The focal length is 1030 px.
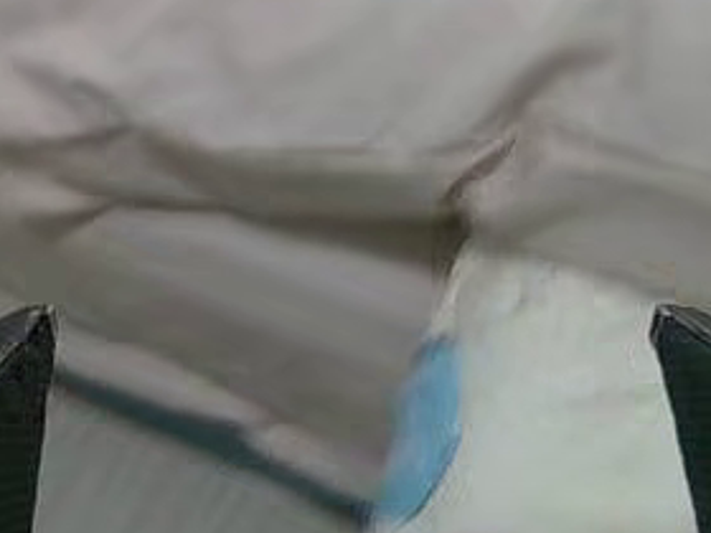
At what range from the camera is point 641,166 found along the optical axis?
1.175ft

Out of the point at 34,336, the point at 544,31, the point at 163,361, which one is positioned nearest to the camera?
the point at 34,336

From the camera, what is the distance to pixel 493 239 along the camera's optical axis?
41.5cm

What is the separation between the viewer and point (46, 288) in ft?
2.176

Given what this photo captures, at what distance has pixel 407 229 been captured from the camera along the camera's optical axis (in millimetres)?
485

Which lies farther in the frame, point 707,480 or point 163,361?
point 163,361

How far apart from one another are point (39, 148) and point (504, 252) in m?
0.240

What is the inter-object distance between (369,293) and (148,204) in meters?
0.127

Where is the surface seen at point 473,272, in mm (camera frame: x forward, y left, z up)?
(438, -49, -2)

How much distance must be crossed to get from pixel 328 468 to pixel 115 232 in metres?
0.209

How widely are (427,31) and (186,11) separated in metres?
0.117

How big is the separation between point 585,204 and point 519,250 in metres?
0.043

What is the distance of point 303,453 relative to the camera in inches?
26.05

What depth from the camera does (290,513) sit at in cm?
87.1

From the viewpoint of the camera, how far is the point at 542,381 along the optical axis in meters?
0.403

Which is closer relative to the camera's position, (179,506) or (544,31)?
(544,31)

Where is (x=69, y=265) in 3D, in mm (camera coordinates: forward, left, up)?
(604, 172, 1)

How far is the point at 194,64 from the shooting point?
0.441 meters

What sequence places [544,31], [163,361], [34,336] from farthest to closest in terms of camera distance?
[163,361], [544,31], [34,336]

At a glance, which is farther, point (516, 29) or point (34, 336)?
point (516, 29)

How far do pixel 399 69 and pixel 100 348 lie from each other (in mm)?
401

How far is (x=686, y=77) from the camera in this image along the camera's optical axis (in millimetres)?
344

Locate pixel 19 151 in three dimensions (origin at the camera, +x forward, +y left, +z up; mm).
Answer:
(512, 173, 59)
